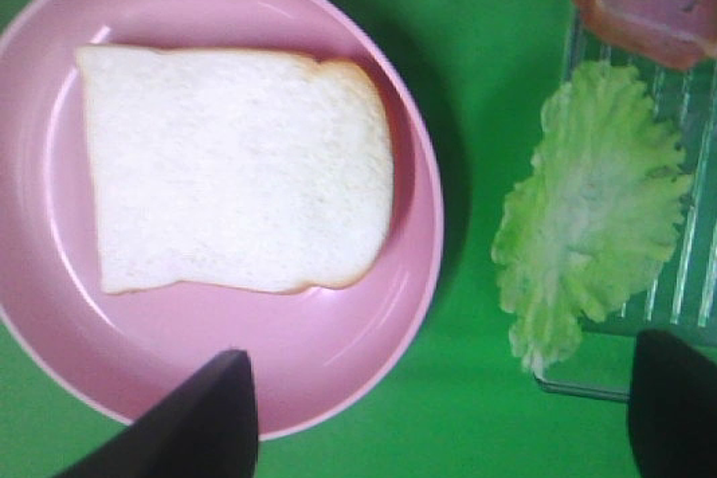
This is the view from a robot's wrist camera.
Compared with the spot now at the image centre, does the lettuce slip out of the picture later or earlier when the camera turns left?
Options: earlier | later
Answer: earlier
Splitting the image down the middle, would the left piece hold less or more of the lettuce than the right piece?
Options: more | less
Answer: less
